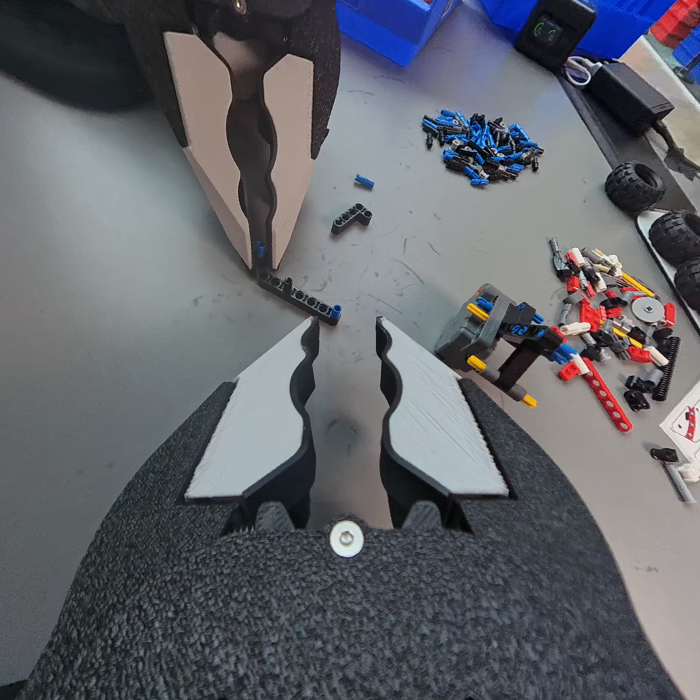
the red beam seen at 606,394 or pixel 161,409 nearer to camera pixel 161,409
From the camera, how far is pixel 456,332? 17cm
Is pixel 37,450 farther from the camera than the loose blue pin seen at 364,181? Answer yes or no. no
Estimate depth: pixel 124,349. 15cm
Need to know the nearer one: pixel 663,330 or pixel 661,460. pixel 661,460
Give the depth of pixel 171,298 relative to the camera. 16cm
